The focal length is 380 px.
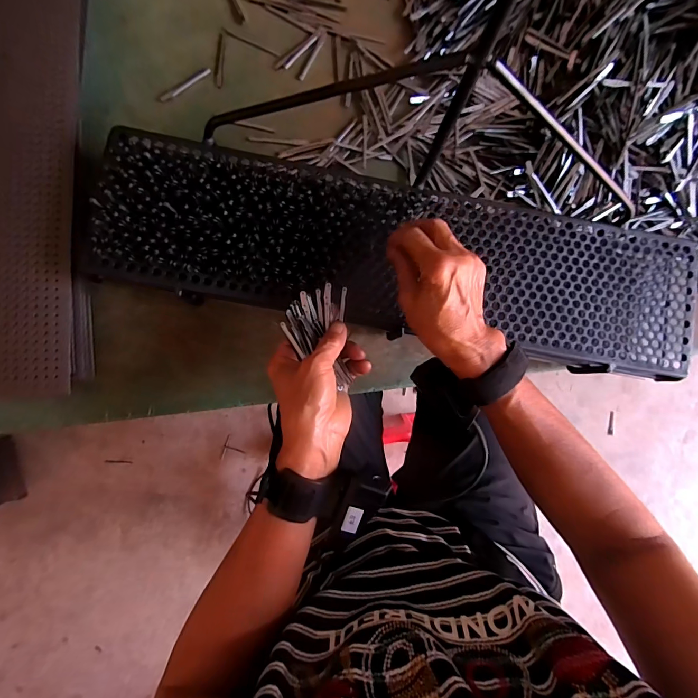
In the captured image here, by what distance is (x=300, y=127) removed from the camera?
450 mm

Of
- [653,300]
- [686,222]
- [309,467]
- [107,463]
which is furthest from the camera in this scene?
[107,463]

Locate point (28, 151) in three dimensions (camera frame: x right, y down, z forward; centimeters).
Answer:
(-32.3, -19.9, 38.8)

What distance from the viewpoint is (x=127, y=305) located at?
1.365 ft

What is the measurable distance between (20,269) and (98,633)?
97.1 cm

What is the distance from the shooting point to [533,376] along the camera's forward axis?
1.059 meters

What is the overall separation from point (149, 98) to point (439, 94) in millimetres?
337

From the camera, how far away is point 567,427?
311mm

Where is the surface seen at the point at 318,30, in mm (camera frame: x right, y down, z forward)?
(-36, -380, 455)

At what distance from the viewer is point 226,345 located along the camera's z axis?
42.5 centimetres

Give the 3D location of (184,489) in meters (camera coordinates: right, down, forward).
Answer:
(-0.419, 0.359, 0.967)

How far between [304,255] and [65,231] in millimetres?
256

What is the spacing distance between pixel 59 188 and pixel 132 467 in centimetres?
77.1

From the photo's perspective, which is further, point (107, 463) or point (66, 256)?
point (107, 463)

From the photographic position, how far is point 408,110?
0.452 m

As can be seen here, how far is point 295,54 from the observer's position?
1.495 feet

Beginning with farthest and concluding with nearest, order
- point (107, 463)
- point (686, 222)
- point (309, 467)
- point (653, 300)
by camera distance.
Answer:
1. point (107, 463)
2. point (686, 222)
3. point (653, 300)
4. point (309, 467)

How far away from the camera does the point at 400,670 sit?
23.0cm

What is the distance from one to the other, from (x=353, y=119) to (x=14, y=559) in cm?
120.7

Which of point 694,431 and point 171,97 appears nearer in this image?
point 171,97

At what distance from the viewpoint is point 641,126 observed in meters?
0.402

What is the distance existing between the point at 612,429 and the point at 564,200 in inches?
33.14

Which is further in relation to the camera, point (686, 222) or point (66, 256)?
point (686, 222)
